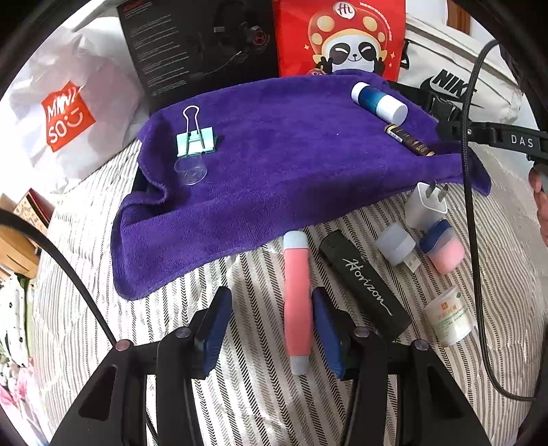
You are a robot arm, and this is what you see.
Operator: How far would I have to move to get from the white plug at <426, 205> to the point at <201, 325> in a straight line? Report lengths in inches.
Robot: 6.3 in
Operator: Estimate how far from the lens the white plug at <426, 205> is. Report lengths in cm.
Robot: 12.0 cm
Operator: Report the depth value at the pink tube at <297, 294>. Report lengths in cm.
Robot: 11.4 cm
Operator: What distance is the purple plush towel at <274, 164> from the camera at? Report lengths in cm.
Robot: 17.8 cm
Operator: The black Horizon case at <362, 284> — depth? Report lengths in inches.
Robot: 4.5 in
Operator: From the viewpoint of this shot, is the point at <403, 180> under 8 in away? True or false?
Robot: True
